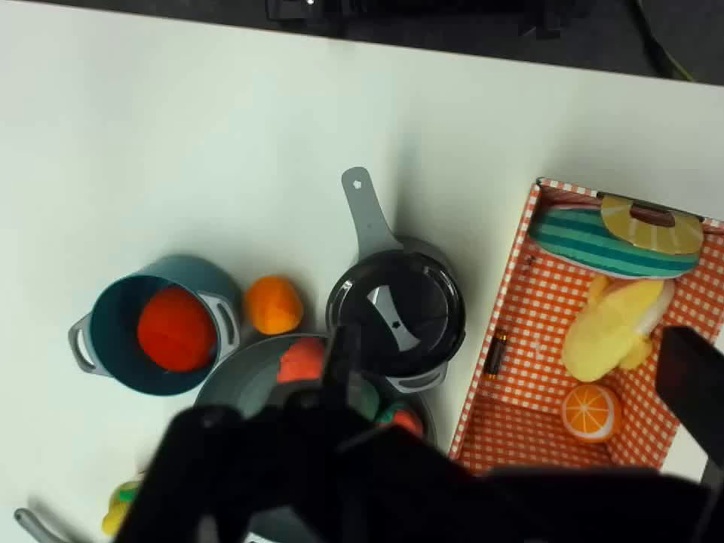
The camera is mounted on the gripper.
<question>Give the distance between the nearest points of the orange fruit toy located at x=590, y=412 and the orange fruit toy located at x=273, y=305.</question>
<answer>10 in</answer>
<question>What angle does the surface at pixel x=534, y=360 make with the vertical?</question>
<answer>89°</answer>
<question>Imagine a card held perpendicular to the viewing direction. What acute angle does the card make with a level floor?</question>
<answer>17°</answer>
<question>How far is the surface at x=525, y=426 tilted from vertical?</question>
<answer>17°</answer>
